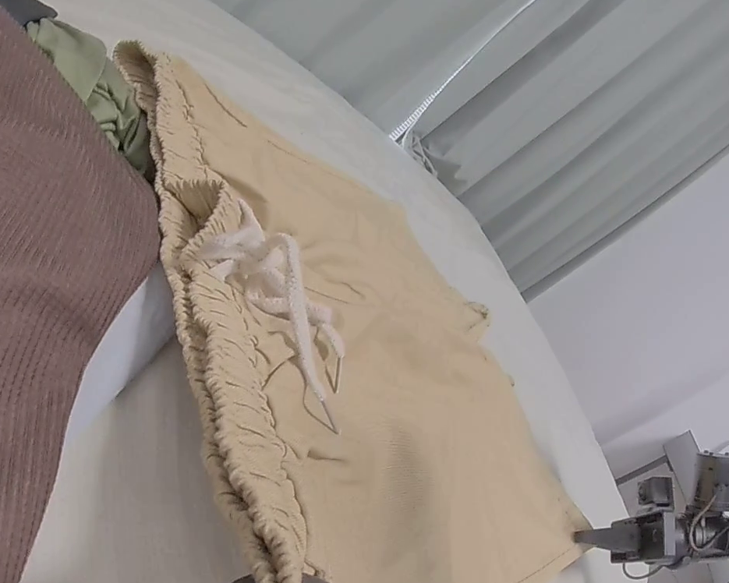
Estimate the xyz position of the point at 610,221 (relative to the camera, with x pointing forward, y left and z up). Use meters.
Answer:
(2.025, -1.278, 0.391)

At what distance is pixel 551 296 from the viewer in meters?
2.276

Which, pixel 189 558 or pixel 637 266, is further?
pixel 637 266

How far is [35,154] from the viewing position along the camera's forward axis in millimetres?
110

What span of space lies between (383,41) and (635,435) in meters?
2.270

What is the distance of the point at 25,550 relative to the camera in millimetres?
65

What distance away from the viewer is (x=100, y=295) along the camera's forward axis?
0.389 ft

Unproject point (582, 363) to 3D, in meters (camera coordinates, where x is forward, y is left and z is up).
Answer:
(2.128, -1.206, -0.349)

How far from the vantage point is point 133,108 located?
19.8 centimetres

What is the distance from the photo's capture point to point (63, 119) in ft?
0.437

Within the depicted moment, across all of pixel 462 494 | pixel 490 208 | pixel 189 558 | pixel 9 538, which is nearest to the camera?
pixel 9 538

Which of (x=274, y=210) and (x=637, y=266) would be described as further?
(x=637, y=266)

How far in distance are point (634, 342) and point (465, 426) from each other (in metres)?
2.183

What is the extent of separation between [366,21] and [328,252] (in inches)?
43.85

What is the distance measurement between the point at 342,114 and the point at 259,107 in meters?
0.527

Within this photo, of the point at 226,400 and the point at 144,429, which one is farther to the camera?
the point at 144,429

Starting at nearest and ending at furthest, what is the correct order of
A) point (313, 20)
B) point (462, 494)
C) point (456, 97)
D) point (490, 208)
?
1. point (462, 494)
2. point (313, 20)
3. point (456, 97)
4. point (490, 208)

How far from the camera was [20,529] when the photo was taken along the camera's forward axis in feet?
0.218

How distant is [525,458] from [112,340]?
1.314ft

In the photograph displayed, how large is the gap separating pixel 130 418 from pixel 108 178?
0.314 ft

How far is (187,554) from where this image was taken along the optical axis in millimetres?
111

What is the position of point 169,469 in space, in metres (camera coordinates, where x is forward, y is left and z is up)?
(0.128, 0.071, -0.065)

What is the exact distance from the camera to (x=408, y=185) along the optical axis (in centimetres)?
94.5
